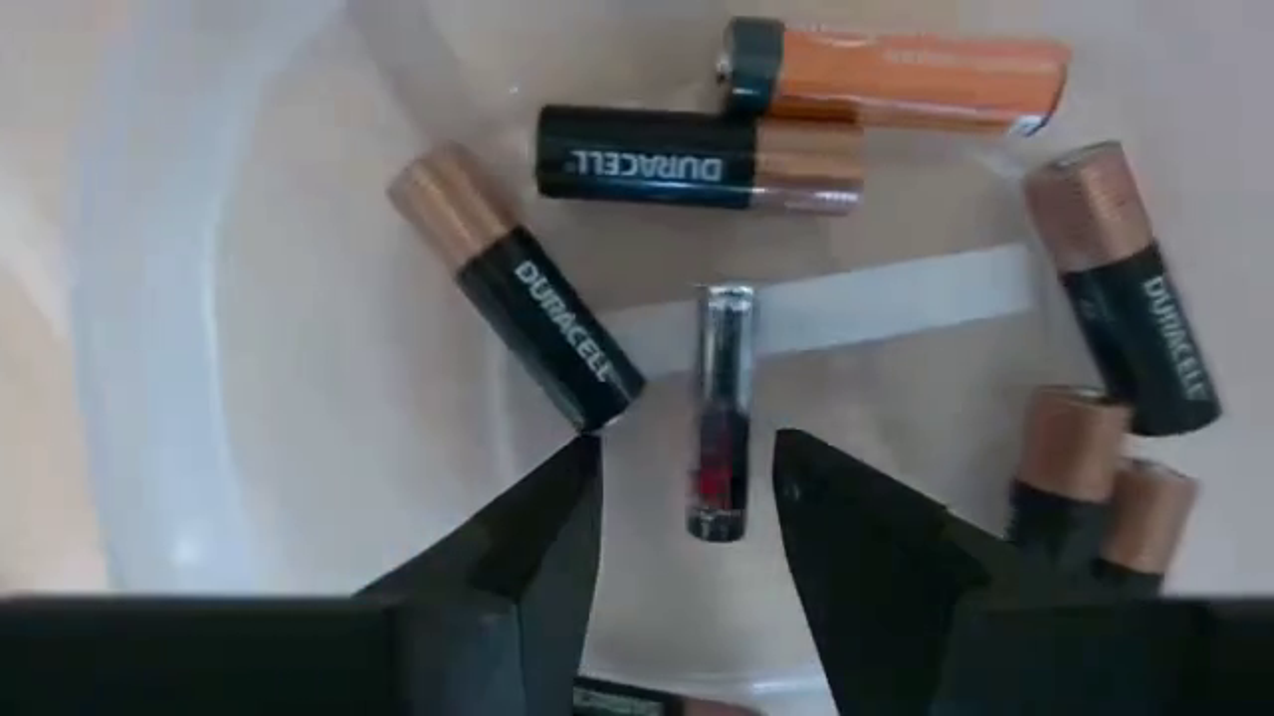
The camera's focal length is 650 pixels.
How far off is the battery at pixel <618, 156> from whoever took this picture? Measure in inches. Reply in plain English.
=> The battery at pixel <618, 156> is at a depth of 3.9 inches.
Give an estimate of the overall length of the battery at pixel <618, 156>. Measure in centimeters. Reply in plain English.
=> The object referred to as the battery at pixel <618, 156> is roughly 5.1 centimeters long.
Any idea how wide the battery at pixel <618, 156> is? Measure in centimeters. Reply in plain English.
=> A grasp on the battery at pixel <618, 156> requires a jaw opening of about 1.4 centimeters.
